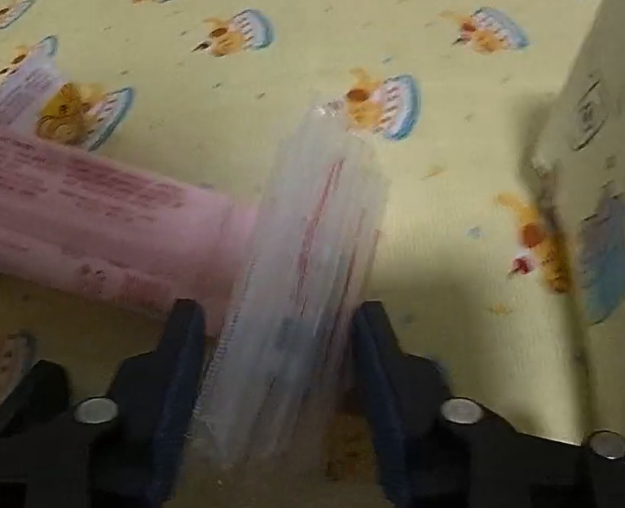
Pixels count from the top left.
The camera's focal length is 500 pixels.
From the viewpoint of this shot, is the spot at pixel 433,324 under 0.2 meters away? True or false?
true
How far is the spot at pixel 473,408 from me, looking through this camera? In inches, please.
The camera is 3.2 inches from the spot at pixel 473,408.
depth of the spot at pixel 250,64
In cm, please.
Depth: 20.0 centimeters.
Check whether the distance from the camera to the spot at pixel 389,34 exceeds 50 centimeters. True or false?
false
